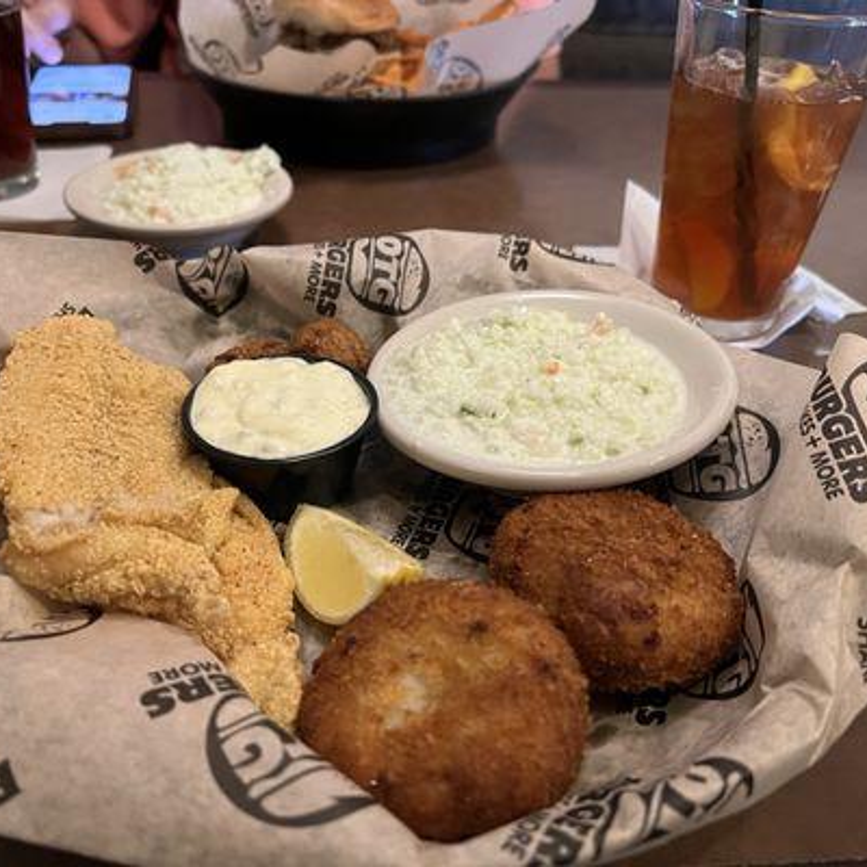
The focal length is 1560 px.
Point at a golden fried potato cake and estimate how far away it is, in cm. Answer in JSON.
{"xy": [449, 707], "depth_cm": 42.0}
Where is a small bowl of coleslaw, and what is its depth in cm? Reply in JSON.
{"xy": [551, 391], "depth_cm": 52.0}
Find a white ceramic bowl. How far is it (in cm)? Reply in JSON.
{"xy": [568, 475], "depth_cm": 48.9}
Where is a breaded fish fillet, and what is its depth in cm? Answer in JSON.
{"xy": [133, 503], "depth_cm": 46.7}
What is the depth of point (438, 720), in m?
0.418
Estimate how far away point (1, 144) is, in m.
0.692
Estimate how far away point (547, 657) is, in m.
0.432
